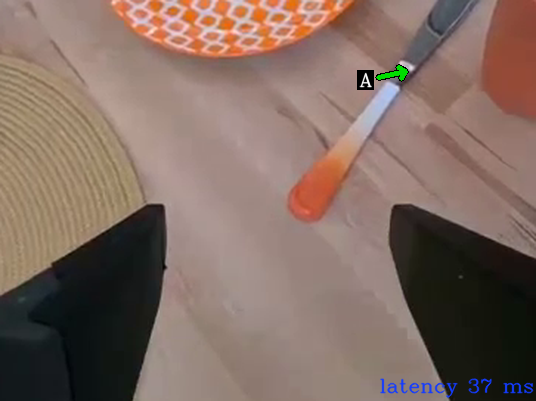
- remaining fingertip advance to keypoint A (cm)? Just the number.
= 20
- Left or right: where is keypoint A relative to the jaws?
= right
